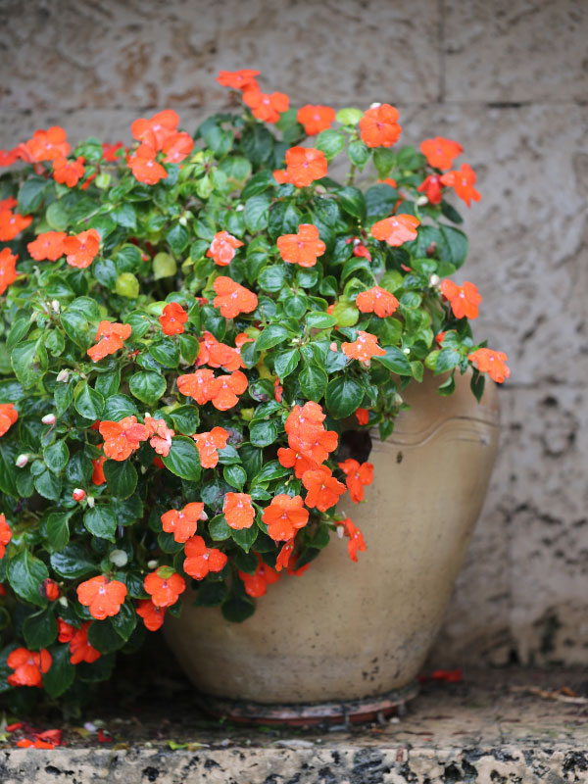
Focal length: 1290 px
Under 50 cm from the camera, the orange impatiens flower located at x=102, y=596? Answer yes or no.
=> No.
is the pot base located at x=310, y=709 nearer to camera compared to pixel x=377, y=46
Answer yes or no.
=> Yes.
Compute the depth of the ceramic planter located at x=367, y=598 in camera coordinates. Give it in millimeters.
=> 1183 mm.
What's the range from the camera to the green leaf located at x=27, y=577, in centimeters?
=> 108.5 cm.
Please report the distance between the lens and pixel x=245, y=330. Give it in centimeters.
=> 110.2 cm.
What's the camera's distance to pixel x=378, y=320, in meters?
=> 1.097 m.
